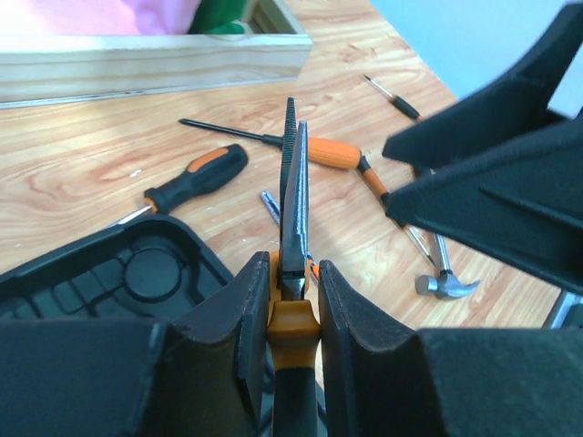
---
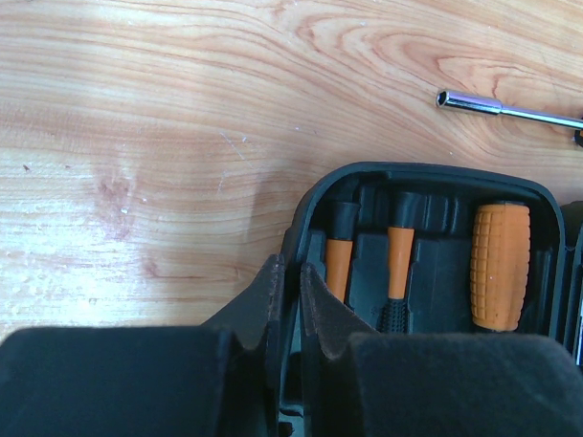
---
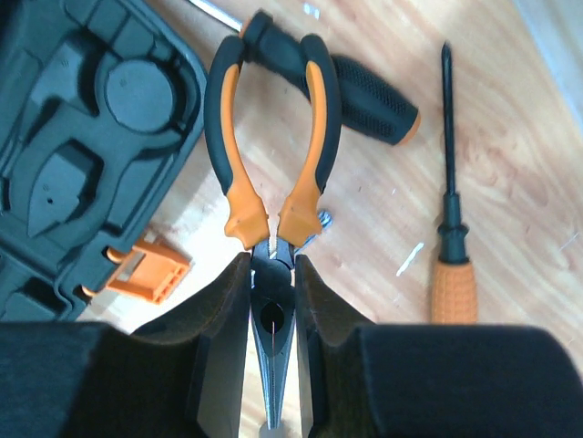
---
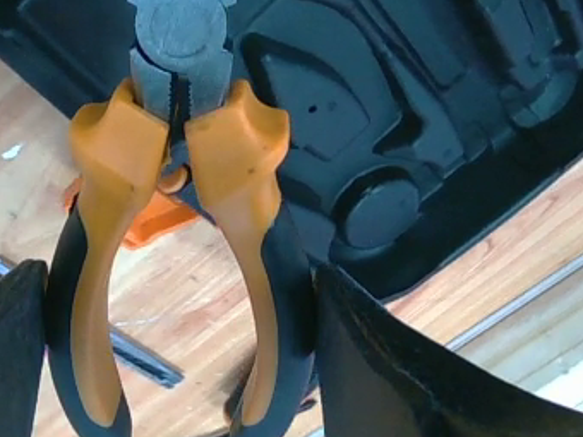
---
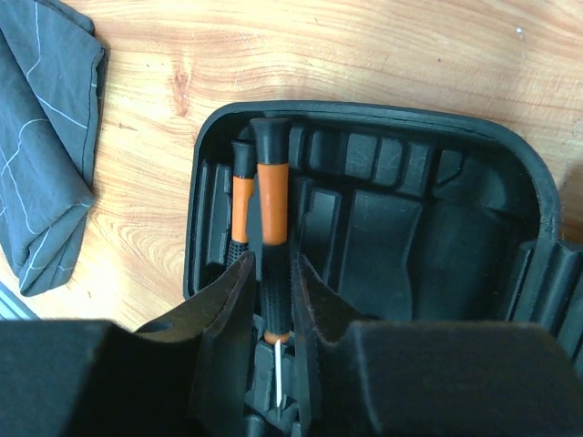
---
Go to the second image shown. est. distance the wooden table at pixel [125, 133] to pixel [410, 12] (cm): 15
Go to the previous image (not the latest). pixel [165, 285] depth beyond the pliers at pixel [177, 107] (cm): 16
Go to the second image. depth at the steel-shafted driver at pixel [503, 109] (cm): 20
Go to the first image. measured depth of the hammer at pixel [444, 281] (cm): 35
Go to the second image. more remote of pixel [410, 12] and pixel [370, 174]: pixel [410, 12]
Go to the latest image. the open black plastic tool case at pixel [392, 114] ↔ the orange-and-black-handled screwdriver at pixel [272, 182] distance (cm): 5
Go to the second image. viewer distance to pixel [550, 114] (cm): 21
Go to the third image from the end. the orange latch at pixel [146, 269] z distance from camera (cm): 22
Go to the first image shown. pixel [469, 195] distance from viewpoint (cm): 13
